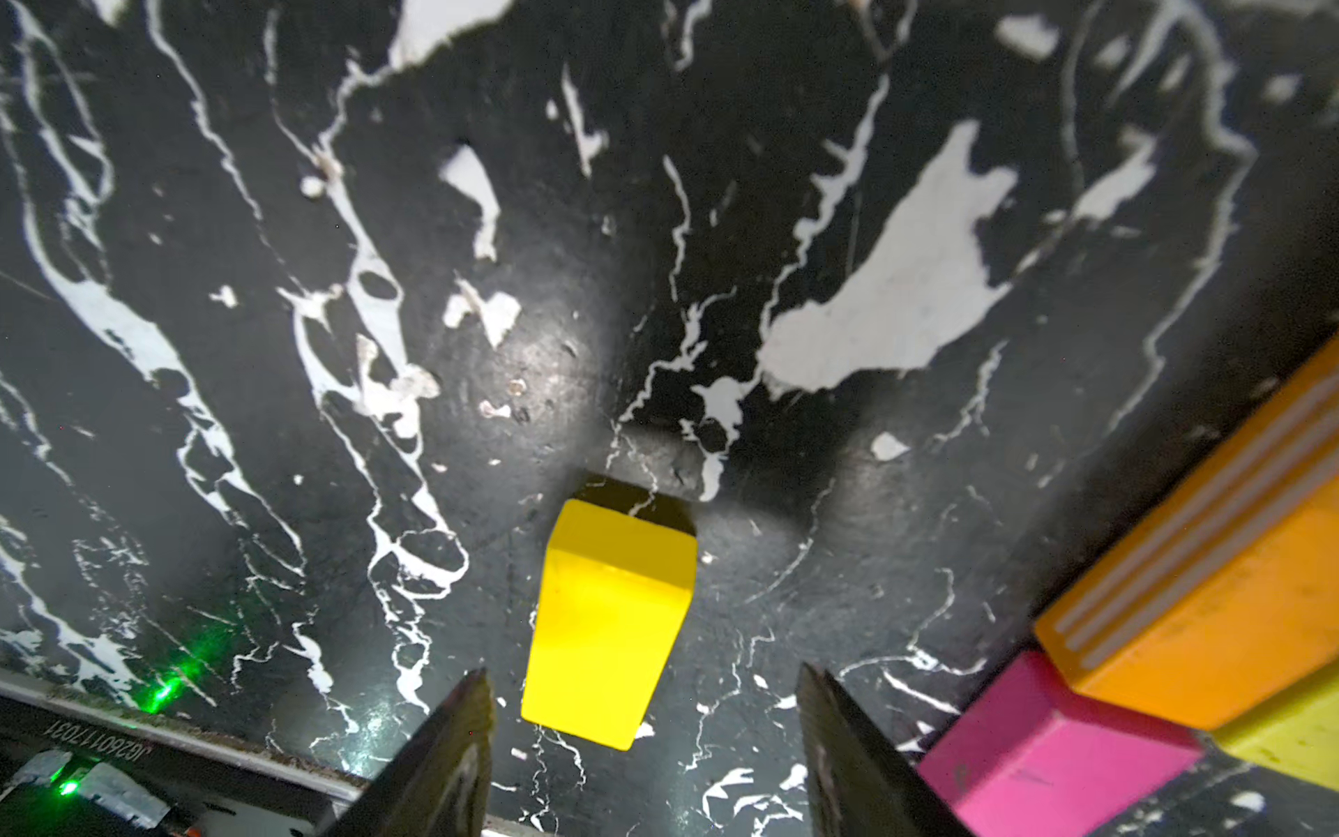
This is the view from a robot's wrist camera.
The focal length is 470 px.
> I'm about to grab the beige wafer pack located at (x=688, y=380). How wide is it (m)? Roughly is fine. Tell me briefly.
This photo doesn't show any beige wafer pack.
